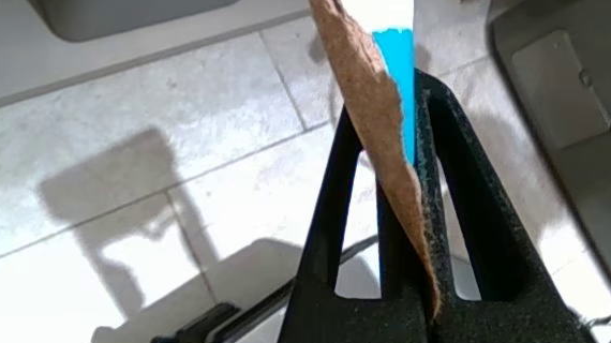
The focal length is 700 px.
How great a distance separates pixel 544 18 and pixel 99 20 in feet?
1.994

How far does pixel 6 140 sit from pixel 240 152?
0.844ft

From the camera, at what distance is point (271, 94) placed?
0.889 meters

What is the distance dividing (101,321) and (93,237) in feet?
0.282

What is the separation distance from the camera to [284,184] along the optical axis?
2.844 feet

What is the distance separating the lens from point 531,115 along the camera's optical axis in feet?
3.457

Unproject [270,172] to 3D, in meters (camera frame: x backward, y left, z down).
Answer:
(-0.863, 0.043, -0.002)

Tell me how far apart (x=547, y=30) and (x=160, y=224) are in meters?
0.591

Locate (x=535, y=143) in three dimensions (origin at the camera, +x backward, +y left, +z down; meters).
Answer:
(-1.080, -0.357, -0.046)

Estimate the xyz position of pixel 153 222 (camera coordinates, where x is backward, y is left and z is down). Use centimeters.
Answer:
(-78.5, 16.7, 5.4)

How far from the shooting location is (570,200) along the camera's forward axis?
42.39 inches

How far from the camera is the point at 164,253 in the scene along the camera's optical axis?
781mm

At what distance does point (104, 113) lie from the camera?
78.9 centimetres

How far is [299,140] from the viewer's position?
891 millimetres

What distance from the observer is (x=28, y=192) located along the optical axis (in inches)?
28.94

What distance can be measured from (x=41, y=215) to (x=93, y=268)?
76 mm

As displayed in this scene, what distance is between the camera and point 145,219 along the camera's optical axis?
782 mm

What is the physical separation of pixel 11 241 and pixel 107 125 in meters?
0.158
